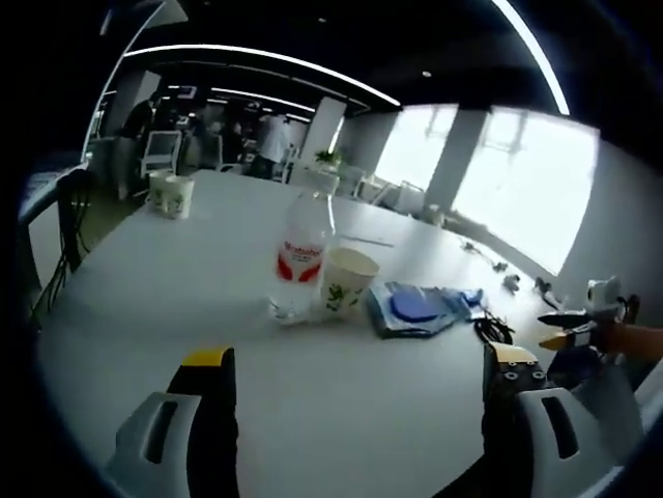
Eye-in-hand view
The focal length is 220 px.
Prompt: does the surface at (221,167) exceed 1 meter in distance from the camera
Response: Yes

Prompt: Distance of the surface at (386,348) from the lens? No need to be exact. Answer in a sentence.
Response: The surface at (386,348) appears at a camera distance of 0.3 meters.

Prompt: Please report the distance between the lens and the surface at (194,98). No need to be exact. Answer in a sentence.
Response: Looking through the camera, the surface at (194,98) is about 1.9 meters away.

Prompt: Is the surface at (351,90) more in the foreground than the surface at (376,191)?
Response: No

Prompt: how far the surface at (386,348) from the surface at (194,98)
No need to be exact. Answer in a sentence.
Response: From the surface at (386,348) to the surface at (194,98) it is 3.7 meters.

Prompt: Find the depth of the surface at (487,128). No need to be exact. Answer in a sentence.
Response: The distance between the lens and the surface at (487,128) is 2.3 meters.

Prompt: Depth of the surface at (427,154) from the viewer? No need to be exact. Answer in a sentence.
Response: In this image, the depth of the surface at (427,154) is roughly 3.3 meters.

Prompt: Estimate the distance that separates the surface at (376,191) and the surface at (487,128). No need to be exact. Answer in a sentence.
Response: From the surface at (376,191) to the surface at (487,128) it is 2.0 meters.

